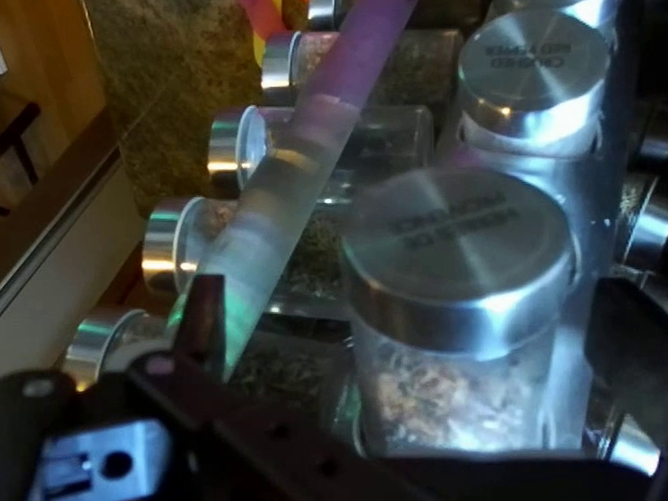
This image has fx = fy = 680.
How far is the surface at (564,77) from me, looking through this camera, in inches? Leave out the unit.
8
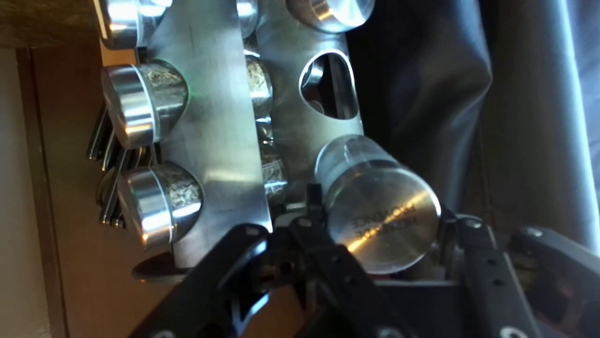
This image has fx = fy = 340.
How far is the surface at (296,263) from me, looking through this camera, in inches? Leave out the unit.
5
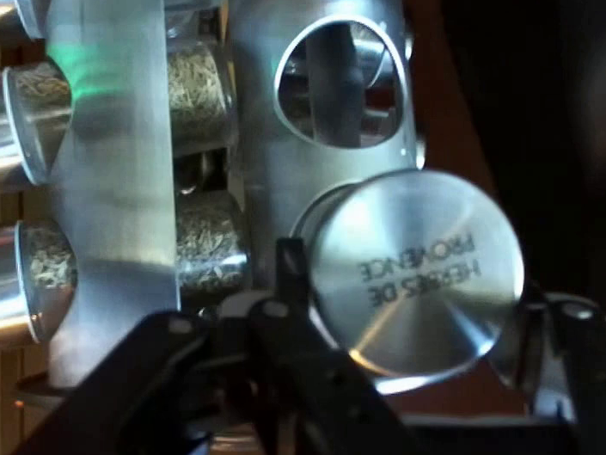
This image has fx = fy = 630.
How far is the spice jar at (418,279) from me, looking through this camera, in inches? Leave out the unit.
6
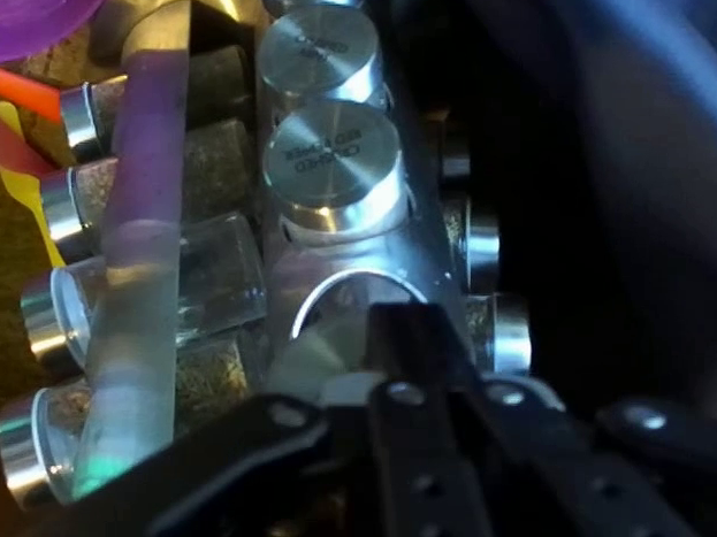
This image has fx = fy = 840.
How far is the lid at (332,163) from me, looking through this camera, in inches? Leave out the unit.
10
